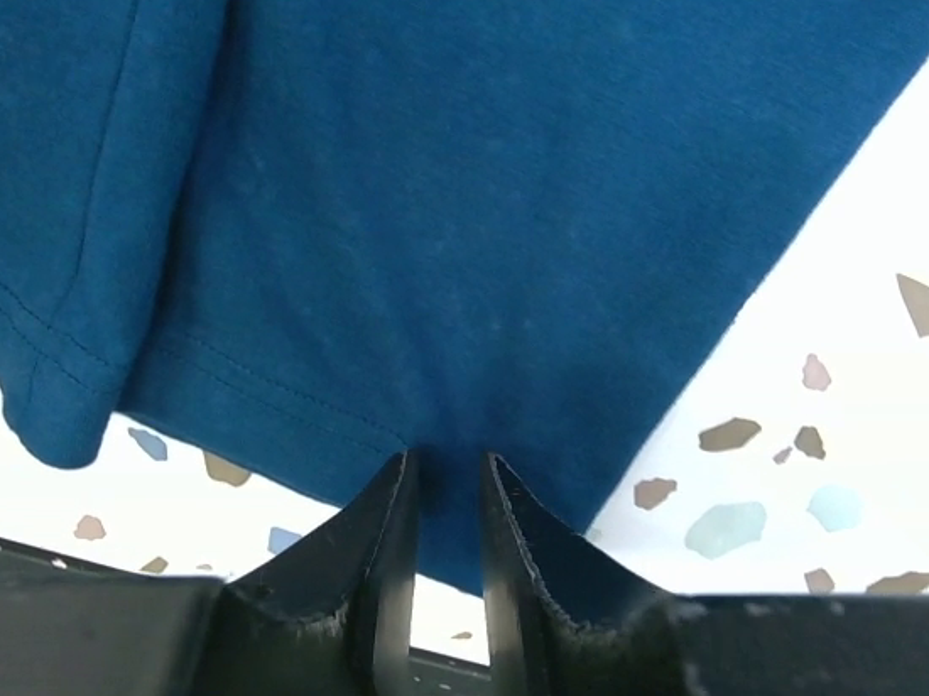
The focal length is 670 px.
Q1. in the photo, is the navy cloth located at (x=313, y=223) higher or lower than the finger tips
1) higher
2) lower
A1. 1) higher

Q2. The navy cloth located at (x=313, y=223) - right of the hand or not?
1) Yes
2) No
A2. 2) No

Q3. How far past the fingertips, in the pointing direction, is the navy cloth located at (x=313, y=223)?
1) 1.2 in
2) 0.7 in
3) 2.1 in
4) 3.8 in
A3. 1) 1.2 in

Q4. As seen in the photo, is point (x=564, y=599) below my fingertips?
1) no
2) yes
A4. 2) yes

